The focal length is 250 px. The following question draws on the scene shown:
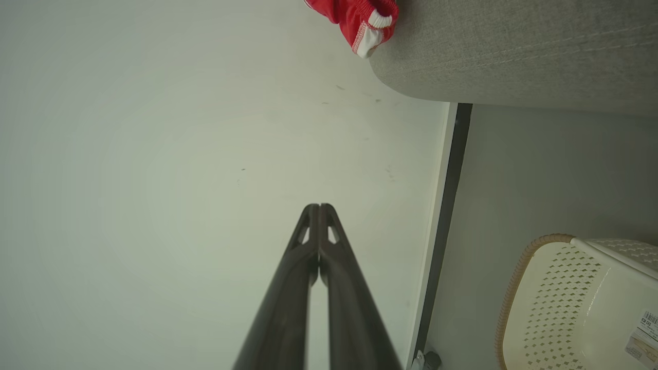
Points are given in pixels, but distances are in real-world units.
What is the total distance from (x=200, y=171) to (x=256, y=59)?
29.5 cm

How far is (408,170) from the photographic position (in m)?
0.67

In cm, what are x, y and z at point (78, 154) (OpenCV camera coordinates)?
(-57.5, -11.3, 54.4)

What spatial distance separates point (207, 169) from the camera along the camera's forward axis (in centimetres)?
61.1

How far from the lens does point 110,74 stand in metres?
0.49

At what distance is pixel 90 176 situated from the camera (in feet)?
1.86

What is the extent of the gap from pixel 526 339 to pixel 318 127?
59.5cm

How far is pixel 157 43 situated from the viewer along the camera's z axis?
1.594 ft

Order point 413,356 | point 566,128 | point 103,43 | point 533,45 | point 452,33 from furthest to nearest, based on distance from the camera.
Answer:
point 413,356 > point 103,43 > point 566,128 > point 452,33 > point 533,45

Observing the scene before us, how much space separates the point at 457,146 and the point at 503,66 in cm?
51.3

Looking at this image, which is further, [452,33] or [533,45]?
[452,33]

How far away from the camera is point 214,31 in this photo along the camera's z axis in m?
0.49

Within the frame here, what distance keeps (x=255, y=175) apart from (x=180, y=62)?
282 millimetres

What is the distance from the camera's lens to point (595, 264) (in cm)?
36.1

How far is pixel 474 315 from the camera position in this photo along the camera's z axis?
0.68m

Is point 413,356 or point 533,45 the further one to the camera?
point 413,356

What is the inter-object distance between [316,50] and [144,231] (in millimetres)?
631

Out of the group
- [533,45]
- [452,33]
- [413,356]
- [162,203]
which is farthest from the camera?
[413,356]

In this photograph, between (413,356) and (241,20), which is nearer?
(241,20)

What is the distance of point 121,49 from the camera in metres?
0.48

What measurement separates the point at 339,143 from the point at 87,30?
0.56 metres

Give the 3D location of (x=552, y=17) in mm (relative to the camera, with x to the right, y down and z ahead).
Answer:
(121, -102, 126)

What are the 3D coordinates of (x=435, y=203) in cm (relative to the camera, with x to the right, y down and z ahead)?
(30.4, -0.4, 71.5)
